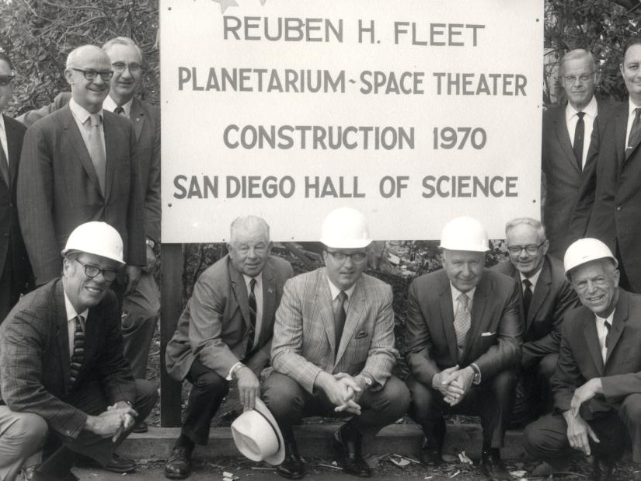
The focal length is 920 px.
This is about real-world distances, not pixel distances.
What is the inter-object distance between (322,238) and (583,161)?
1701 millimetres

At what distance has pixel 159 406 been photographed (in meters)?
6.27

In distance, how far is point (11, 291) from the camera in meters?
5.09

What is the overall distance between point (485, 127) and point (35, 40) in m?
3.65

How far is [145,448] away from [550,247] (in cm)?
271

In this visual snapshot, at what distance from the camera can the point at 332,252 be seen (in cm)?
496

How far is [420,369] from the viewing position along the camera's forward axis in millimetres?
5047

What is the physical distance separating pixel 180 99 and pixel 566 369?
8.55ft

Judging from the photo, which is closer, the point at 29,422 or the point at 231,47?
the point at 29,422

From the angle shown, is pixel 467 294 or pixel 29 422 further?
pixel 467 294

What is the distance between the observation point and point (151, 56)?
23.8 ft

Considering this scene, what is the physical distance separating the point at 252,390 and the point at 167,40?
2032 millimetres

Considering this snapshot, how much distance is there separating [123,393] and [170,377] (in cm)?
74

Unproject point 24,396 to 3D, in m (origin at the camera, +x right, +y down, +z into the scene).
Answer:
(-1.34, 0.71, 4.18)

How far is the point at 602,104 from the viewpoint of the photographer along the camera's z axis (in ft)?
18.6

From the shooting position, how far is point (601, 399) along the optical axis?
470 cm

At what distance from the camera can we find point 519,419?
540 cm

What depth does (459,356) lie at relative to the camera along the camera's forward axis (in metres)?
5.12

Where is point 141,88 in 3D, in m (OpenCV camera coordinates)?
(-1.39, -1.18, 7.16)

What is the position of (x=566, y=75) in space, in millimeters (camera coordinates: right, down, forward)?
(1499, -1006, 5646)
